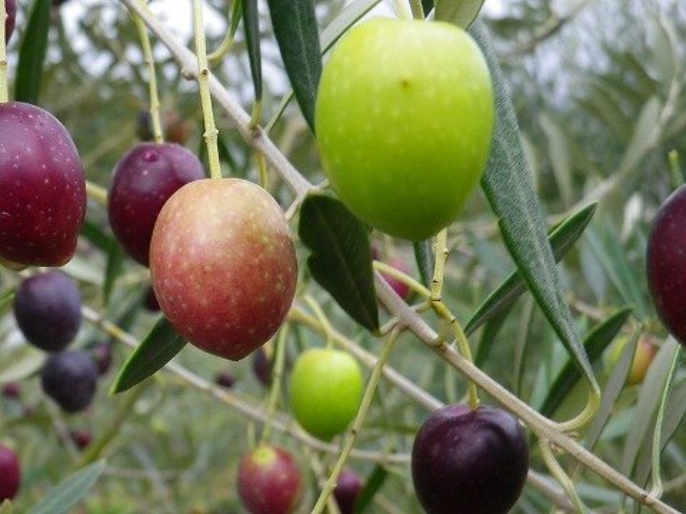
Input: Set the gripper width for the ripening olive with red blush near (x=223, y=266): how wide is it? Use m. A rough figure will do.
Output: 0.02
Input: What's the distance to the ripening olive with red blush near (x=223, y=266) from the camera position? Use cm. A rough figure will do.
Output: 22
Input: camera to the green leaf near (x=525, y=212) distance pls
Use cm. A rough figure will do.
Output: 24
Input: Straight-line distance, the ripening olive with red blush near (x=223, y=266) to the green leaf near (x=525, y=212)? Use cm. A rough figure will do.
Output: 5
